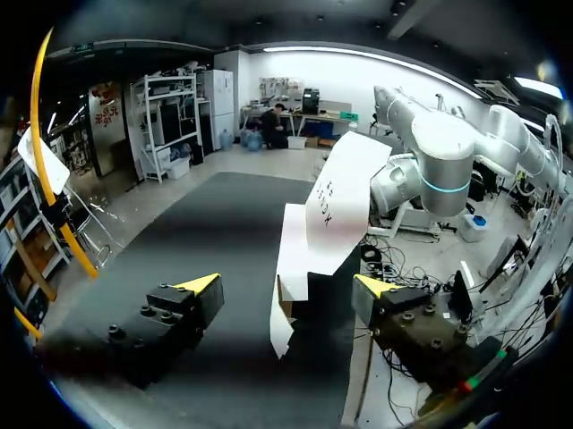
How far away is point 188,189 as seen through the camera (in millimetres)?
2385

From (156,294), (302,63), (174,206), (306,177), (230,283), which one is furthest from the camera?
(302,63)

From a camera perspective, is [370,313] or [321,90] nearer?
[370,313]

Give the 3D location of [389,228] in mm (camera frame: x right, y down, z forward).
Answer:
(999, 183, 1660)

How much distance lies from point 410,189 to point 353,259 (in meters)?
0.231

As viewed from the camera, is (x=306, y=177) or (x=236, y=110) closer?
(x=306, y=177)

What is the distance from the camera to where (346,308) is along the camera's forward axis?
1.109ft

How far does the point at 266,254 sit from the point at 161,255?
30.2cm

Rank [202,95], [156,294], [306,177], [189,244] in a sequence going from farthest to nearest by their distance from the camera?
[202,95] > [306,177] > [189,244] > [156,294]

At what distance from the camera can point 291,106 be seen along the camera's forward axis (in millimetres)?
4380

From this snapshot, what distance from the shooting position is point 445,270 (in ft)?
4.045

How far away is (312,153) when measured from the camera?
3.762 metres

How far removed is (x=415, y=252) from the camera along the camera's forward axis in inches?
57.15

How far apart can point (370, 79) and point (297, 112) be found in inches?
80.40

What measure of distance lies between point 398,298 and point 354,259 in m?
0.416

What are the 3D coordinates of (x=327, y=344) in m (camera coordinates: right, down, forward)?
(0.071, 0.246, 0.275)

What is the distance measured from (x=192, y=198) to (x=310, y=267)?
2.057 feet

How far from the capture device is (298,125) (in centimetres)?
422.3

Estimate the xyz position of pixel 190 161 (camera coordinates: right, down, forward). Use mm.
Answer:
(-1875, -931, 3203)

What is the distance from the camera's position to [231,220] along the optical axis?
58.4 cm

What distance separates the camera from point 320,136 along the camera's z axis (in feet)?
13.786

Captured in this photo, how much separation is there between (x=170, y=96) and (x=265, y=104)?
263.3 cm
